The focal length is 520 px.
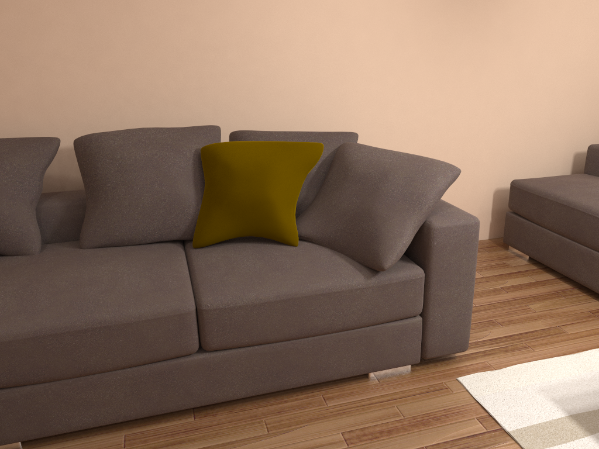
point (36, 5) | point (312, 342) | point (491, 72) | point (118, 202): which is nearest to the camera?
point (312, 342)

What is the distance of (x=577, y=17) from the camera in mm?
3774

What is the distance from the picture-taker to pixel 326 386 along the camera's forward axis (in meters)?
2.42

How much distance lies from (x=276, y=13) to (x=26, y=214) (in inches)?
73.2

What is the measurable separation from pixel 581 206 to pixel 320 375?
1995mm

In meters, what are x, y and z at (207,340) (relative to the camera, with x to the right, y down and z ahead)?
(-0.38, 0.48, 2.14)

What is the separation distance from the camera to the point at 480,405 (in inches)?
89.2

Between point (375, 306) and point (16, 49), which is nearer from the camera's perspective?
point (375, 306)

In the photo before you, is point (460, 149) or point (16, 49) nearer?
point (16, 49)

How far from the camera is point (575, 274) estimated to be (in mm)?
3269

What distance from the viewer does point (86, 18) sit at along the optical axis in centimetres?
293

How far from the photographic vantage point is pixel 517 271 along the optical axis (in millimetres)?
3570

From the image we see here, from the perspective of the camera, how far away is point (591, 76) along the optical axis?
396 cm

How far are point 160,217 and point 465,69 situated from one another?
238cm

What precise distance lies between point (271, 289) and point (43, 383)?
3.13 feet

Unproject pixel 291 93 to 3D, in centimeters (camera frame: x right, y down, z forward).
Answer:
(-6, -85, 338)

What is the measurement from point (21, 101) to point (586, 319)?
3.45 metres

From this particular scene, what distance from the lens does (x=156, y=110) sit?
3183 mm

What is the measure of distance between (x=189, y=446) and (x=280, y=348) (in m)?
0.53

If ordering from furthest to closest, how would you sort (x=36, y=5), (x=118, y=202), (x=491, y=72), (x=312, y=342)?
(x=491, y=72) > (x=36, y=5) > (x=118, y=202) > (x=312, y=342)

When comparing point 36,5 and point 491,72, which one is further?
point 491,72

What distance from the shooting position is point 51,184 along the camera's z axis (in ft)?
10.3

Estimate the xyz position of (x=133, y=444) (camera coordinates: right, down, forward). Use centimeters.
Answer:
(-67, 89, 210)
